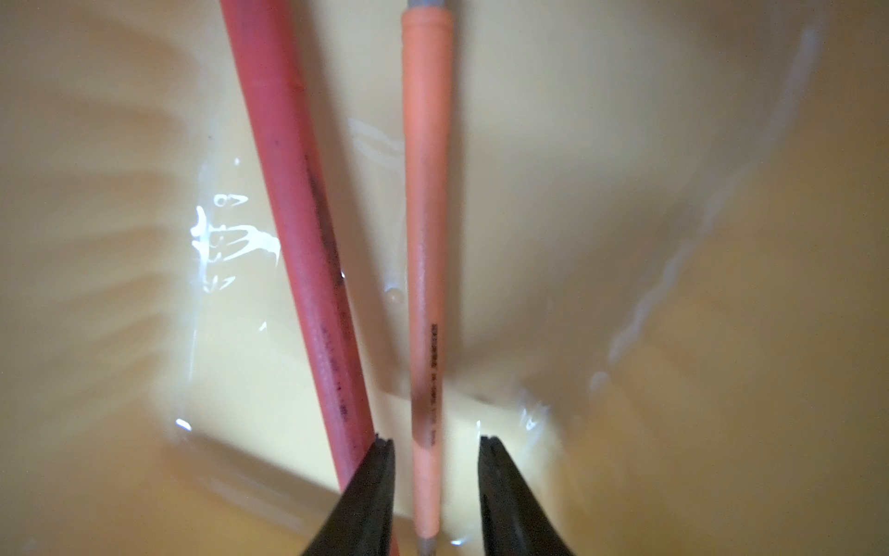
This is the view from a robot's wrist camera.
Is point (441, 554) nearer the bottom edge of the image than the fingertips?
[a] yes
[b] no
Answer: [a] yes
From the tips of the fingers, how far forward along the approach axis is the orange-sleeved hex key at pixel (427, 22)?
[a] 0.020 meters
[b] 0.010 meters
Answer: [a] 0.020 meters
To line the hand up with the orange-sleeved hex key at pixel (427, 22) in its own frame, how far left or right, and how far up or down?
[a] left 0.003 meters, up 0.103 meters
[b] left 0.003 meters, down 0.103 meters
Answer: [a] left 0.003 meters, up 0.103 meters
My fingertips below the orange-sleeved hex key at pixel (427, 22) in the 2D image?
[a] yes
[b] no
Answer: [a] yes
